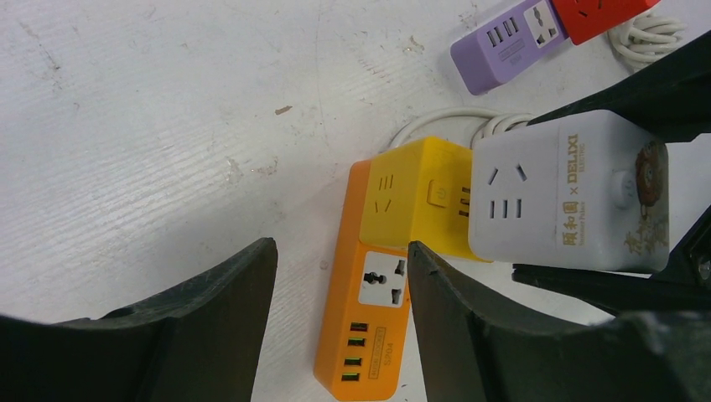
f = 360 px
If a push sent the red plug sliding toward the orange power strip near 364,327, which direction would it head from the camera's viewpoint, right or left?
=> left
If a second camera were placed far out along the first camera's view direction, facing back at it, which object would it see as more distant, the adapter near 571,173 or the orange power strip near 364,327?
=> the adapter
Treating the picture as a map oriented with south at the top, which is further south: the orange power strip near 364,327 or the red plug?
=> the red plug
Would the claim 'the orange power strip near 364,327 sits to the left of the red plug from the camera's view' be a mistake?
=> no
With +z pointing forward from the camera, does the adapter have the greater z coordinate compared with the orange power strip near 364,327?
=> no
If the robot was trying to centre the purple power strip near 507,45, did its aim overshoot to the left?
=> yes
